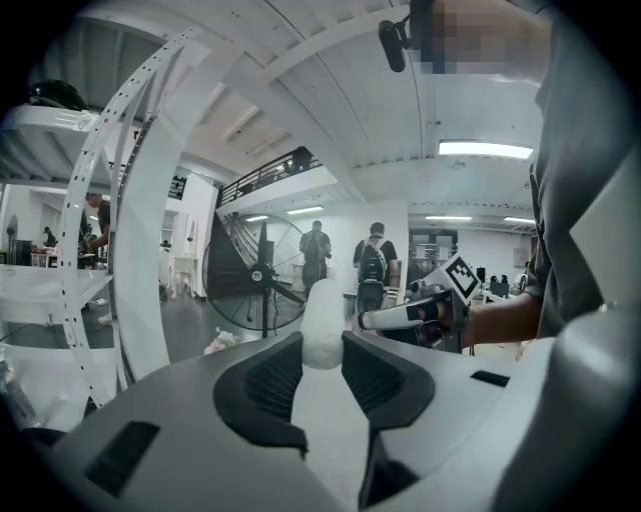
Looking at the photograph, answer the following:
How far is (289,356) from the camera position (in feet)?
0.284

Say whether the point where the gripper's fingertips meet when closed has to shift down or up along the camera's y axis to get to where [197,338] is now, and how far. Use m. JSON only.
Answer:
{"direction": "down", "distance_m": 0.876}

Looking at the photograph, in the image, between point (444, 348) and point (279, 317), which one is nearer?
point (444, 348)

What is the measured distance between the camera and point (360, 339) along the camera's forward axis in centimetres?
9.4

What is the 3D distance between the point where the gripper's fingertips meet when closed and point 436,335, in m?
0.179

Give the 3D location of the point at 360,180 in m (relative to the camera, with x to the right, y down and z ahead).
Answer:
(0.728, -1.435, 2.599)

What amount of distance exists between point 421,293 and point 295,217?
439.3 cm

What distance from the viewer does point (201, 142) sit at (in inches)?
142.94

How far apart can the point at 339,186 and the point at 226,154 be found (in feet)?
16.238

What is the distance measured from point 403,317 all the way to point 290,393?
15.4cm

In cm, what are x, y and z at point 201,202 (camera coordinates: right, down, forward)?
(-237.1, -108.8, 244.9)

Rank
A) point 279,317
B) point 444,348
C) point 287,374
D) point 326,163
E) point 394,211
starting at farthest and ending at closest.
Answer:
point 394,211 → point 326,163 → point 279,317 → point 444,348 → point 287,374

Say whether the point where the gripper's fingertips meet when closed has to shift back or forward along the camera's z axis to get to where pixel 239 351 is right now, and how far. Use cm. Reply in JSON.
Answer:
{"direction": "back", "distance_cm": 4.1}

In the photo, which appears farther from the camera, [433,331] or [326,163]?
[326,163]

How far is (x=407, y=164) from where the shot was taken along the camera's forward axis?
2032 mm

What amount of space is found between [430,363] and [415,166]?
9.308 feet

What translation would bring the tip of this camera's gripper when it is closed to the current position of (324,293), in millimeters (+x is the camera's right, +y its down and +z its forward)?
(-5, -21, 20)

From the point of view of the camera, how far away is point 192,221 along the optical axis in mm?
2563

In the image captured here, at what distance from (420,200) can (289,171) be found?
11.078 ft

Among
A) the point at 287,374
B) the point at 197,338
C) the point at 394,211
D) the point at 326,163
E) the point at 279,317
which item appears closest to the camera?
the point at 287,374

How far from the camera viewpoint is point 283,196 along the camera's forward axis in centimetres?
331.9

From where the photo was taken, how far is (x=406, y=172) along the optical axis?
2.095 metres

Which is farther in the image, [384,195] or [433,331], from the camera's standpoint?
[384,195]

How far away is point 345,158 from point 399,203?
1.737 m

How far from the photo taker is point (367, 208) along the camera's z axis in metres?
3.455

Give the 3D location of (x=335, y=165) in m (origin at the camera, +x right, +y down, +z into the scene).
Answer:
(0.213, -1.408, 2.103)

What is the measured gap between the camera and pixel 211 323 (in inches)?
67.18
